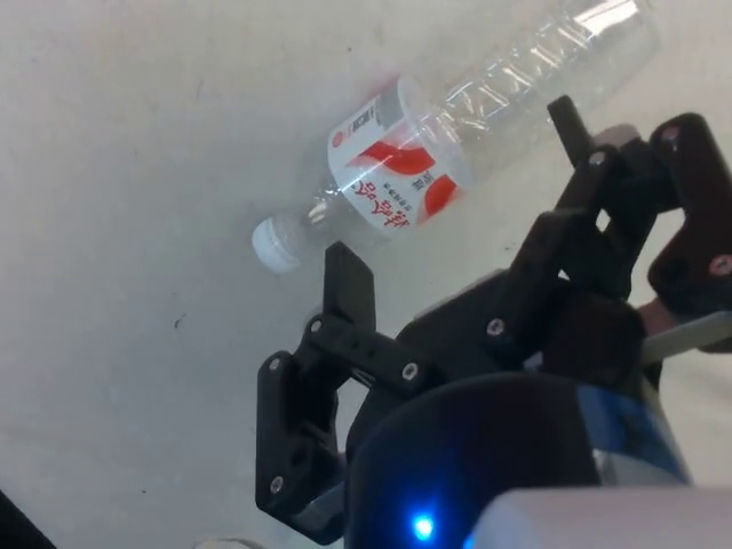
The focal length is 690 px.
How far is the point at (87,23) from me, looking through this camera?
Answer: 13.6in
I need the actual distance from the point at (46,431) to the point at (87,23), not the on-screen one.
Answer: 13.2in
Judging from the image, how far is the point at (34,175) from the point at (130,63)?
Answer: 3.7in
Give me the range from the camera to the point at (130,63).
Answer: 14.1in
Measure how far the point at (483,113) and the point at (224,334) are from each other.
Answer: 9.9in
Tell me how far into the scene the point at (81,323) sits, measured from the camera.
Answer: 18.7in
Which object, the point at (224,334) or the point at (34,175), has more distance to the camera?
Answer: the point at (224,334)
